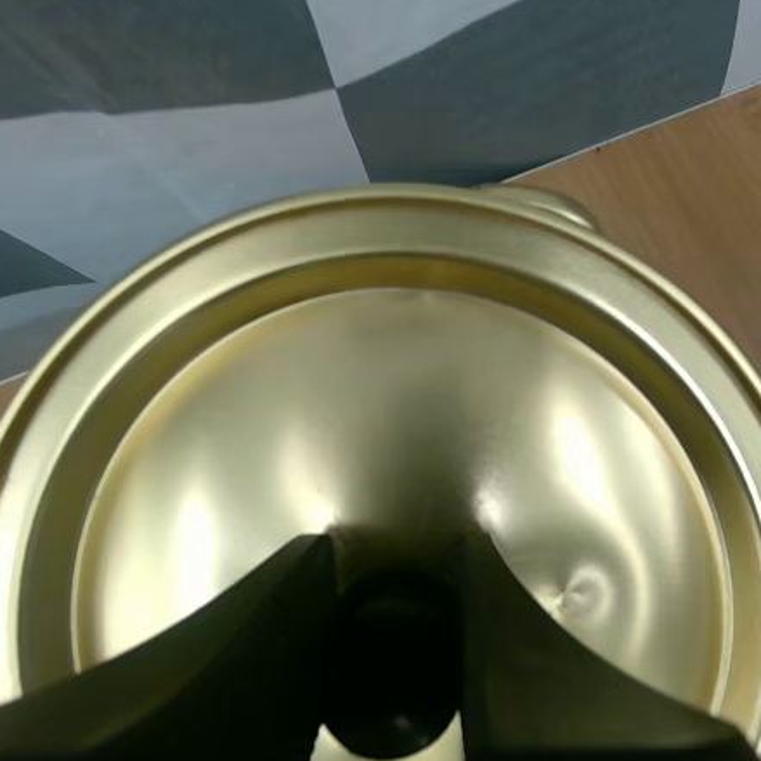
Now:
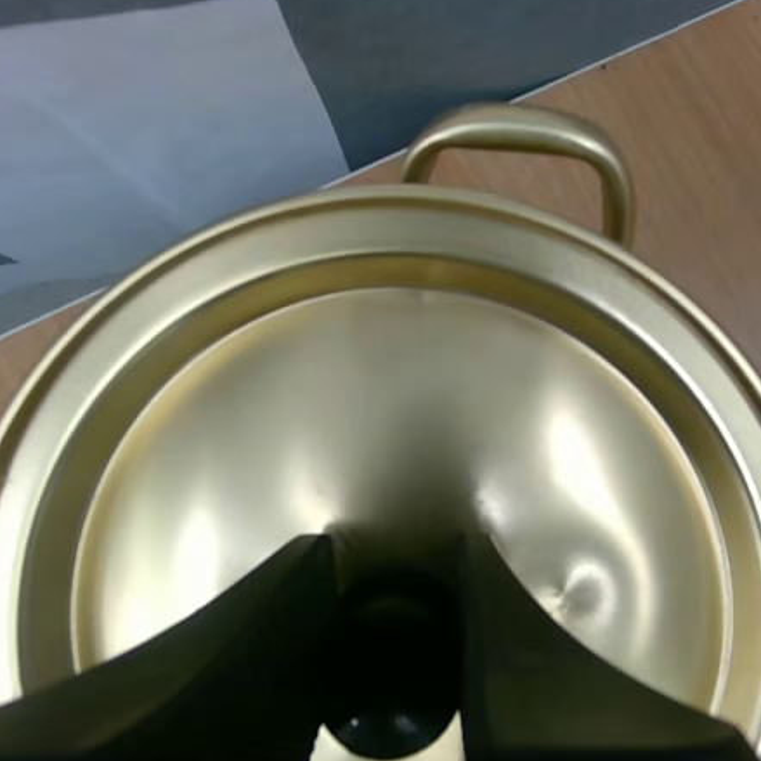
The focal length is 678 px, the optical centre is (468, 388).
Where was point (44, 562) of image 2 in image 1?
moved
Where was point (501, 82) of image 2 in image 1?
[512, 159]
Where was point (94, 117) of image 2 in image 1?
[187, 175]
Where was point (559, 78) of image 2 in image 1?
[560, 158]
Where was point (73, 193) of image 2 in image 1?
[157, 232]
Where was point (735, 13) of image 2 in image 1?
[708, 111]
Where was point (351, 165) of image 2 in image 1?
hidden
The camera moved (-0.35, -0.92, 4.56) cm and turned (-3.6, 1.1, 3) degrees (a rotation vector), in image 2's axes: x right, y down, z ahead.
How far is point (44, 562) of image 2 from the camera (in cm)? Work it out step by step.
In image 1: it moved, so can't triangulate
Depth by eye ≈ 13.6 cm
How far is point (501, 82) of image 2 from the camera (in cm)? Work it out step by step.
In image 1: (512, 159)
Lens distortion: small
With the camera's turn undone = (512, 159) rotated by (3.6, -1.1, -3) degrees = (486, 109)
Shift in y = 109 − 82 = 27 px
Pixels from centre = 109 − 388 = -279 px
Depth = (focal length × move down − pixels from centre × move ahead) ÷ shift = (678 × (-0.92) − (-279) × 4.56) ÷ 27 = (-623.76 − (-1272.24)) ÷ 27 = 648.48 ÷ 27 = 24.0 cm
